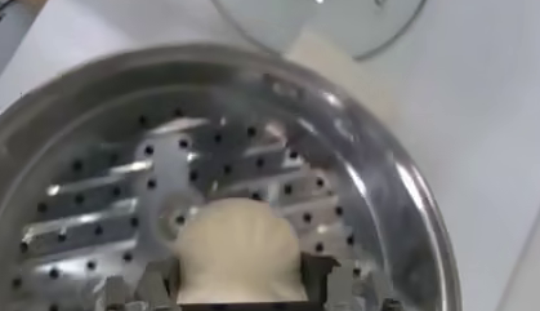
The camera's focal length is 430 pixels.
Between point <315, 252> and point <230, 208>, the one that comes first in depth is point <230, 208>.
Between point <455, 285> and point <437, 167>, the one that comes first in depth is point <455, 285>.
